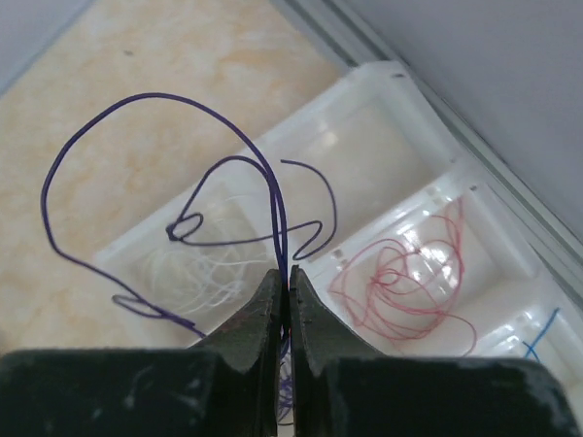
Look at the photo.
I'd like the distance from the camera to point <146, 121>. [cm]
approximately 40.8 centimetres
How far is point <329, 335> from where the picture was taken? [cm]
approximately 8.3 centimetres
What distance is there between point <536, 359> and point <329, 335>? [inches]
approximately 14.7 inches
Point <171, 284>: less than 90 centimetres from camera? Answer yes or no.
yes
